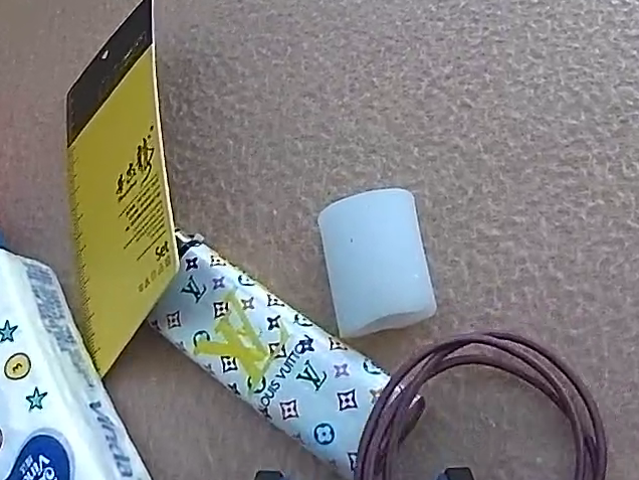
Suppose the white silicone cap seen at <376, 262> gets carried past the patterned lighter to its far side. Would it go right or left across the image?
left
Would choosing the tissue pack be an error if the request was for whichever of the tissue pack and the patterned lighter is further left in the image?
no
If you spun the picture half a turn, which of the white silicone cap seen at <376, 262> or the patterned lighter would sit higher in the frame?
the patterned lighter
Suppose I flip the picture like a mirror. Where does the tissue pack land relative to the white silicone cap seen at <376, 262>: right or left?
right
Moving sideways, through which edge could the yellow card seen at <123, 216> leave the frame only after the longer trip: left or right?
right
